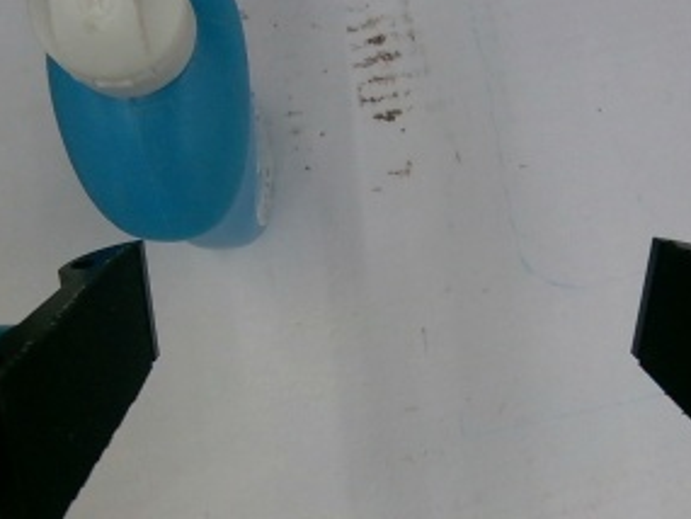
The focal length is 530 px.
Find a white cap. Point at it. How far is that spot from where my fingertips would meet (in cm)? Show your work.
Where the fingertips would meet: at (377, 257), depth ≈ 11.2 cm
White cap: at (110, 3), depth ≈ 9.5 cm
Forward = object depth − fingertip depth = 9.5 − 11.2 = -1.7 cm
Right of the fingertips ≈ -5.0 cm
Down from the fingertips ≈ -4.7 cm
Total distance = √(forward² + right² + down²) = √((-1.7)² + (-5.0)² + (-4.7)²) = 7.1 cm
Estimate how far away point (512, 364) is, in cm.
30.3
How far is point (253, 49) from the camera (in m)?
0.30
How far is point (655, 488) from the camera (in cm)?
30.5
